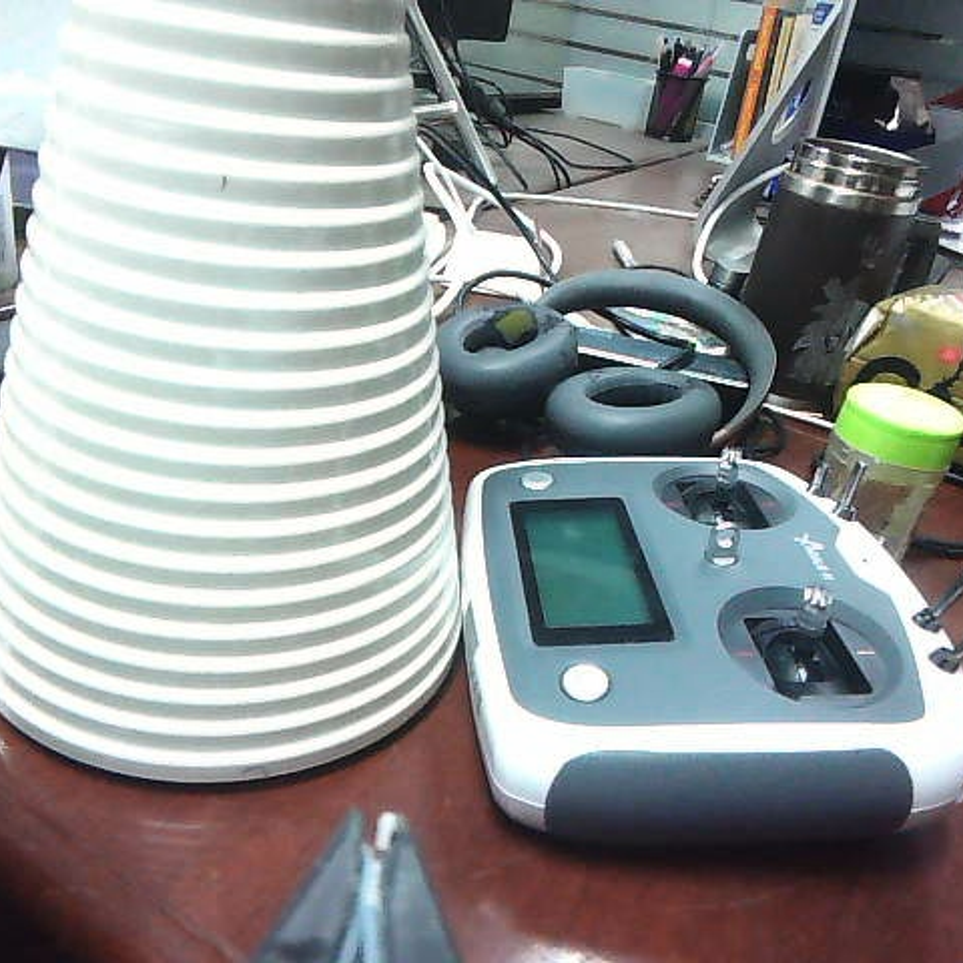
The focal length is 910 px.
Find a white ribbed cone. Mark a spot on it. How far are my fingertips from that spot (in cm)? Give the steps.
Where the fingertips would meet: pixel (369, 849), depth ~ 9.5 cm
White ribbed cone: pixel (223, 384), depth ~ 23.3 cm
Ahead = object depth - fingertip depth = 23.3 - 9.5 = 13.8 cm
Right of the fingertips ~ -5.1 cm
Down from the fingertips ~ -6.3 cm
Total distance = sqrt(ahead**2 + right**2 + down**2) = sqrt(13.8**2 + (-5.1)**2 + (-6.3)**2) = 16.0 cm
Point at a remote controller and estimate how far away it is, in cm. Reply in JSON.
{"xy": [703, 643], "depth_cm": 28.0}
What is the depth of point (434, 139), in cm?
101.9
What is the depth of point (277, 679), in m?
0.265
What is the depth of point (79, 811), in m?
0.259
